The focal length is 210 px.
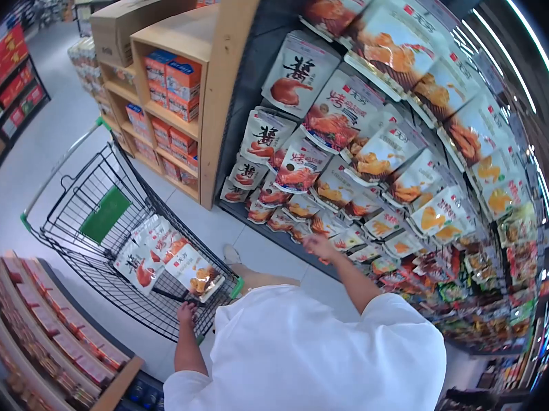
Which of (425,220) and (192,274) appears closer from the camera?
(425,220)

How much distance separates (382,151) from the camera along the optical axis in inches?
22.29

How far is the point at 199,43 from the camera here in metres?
0.46

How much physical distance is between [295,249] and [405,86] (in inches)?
52.08

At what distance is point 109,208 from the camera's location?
2.316 ft

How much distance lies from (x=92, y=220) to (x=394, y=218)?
4.369ft

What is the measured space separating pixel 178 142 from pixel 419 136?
98.5 centimetres

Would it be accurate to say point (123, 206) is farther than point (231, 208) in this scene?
No

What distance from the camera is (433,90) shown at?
1.255ft

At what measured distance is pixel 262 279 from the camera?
756 mm

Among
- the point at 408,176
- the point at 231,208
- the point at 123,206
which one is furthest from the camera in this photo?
the point at 231,208

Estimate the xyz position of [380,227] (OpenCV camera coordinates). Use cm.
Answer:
(52.2, 10.2, 94.1)

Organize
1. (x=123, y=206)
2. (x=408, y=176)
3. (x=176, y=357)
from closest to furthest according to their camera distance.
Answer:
(x=176, y=357) → (x=408, y=176) → (x=123, y=206)

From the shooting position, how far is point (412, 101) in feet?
1.43

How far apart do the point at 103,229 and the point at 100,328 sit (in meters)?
0.75

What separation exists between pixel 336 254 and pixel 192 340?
0.52 m

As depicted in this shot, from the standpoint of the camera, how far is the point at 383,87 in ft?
1.22

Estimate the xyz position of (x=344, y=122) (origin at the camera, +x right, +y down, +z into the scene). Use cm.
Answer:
(21.1, -25.0, 57.7)

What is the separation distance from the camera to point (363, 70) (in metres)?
0.37

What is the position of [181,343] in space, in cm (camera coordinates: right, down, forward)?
(-26.6, 40.2, 47.5)

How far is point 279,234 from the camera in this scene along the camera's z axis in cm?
147.8

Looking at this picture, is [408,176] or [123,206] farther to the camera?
[123,206]

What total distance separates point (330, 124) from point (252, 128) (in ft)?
1.04
